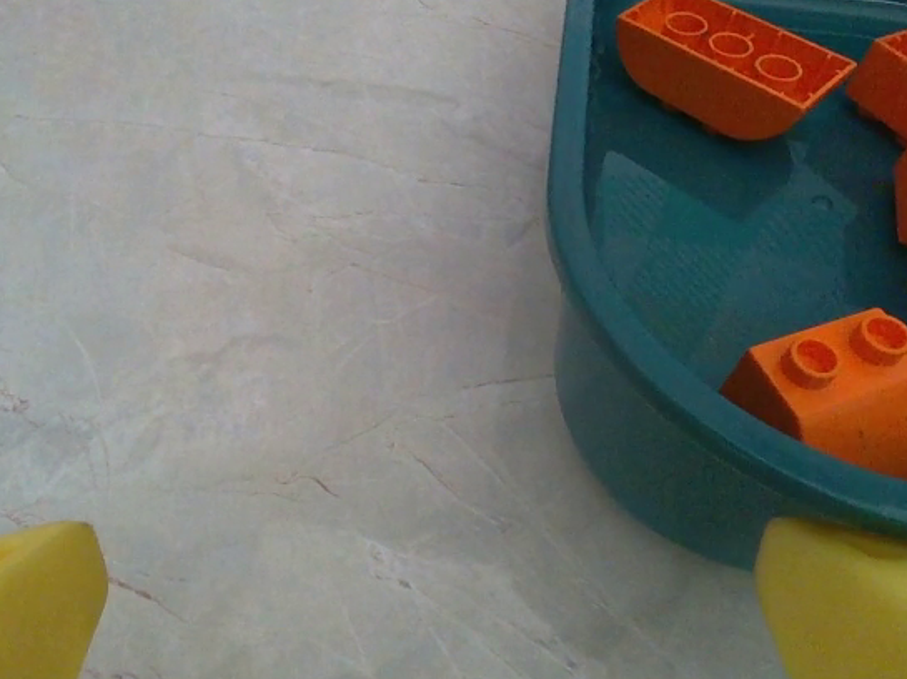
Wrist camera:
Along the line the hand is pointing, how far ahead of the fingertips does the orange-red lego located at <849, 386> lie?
I'd say 3.0 centimeters.
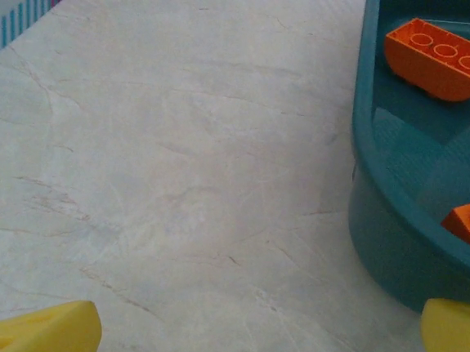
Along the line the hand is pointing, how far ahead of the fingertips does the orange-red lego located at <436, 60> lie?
I'd say 11.8 centimeters.
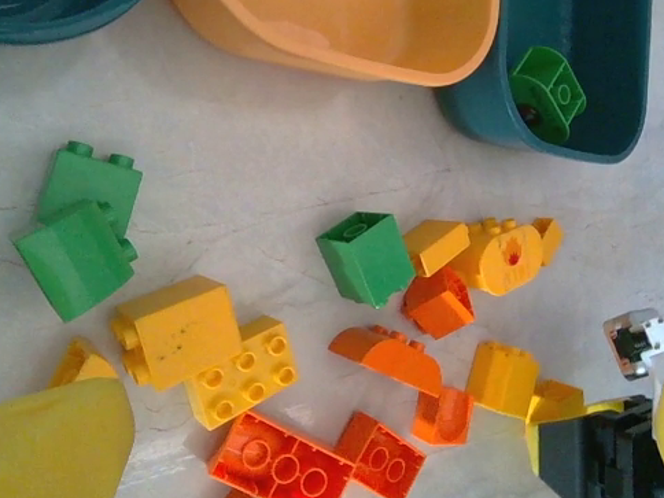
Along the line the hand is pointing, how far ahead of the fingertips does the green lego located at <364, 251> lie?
I'd say 16.6 centimeters.
